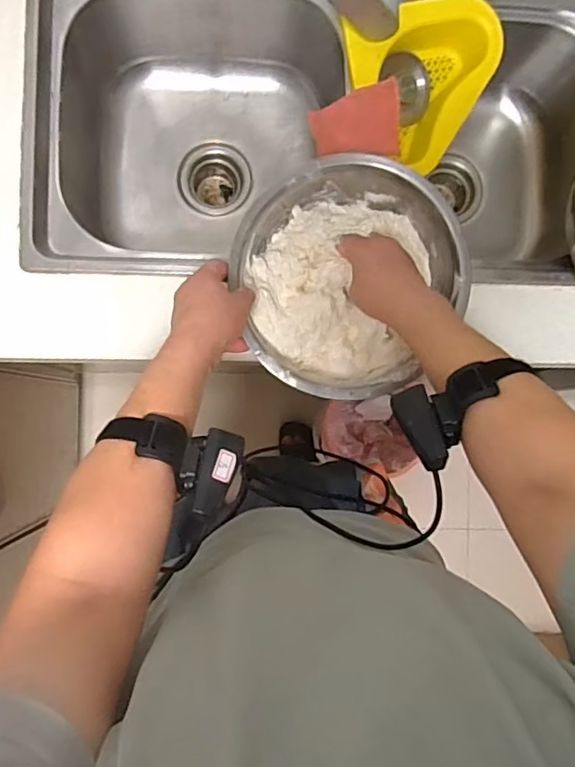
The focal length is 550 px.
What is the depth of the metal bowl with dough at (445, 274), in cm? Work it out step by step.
Endpoints: (349, 153), (349, 401)
Physical span ≈ 26.5 cm
Apparent span = 401 - 153 = 248 px
Distance = focal length * physical span / apparent span = 550 * 26.5 / 248 = 58.8 cm
